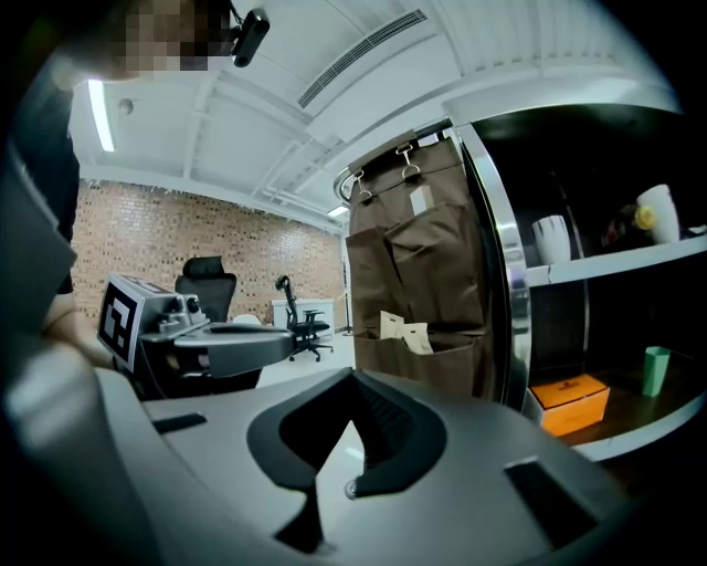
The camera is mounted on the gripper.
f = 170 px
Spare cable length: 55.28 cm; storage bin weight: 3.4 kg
Question: Please tell me whether the point located at (397, 327) or the spot at (467, 379) is farther from the camera.
Answer: The farther one is the point located at (397, 327).

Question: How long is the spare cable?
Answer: 55.28 cm

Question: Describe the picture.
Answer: A wide-angle gripper view shows a brown hanging organizer with pockets beside shelves holding cups and an orange box, with a person at the left and office chairs behind.

Question: Determine the distance from the spot at (460, 325) to the spot at (467, 379). (in inches)
Answer: roughly 3.2 inches

Question: distance the point located at (397, 327) and the spot at (331, 176)
(in inches)
Answer: roughly 107.8 inches

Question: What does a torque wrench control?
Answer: How tightly a fastener is turned

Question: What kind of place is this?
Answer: An indoor room like an office

Question: Camera-to-spot at (287, 234) range? (in inches)
Answer: The camera is 118.0 inches from the spot at (287, 234).

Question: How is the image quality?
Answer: Fisheye distortion, with dark corners

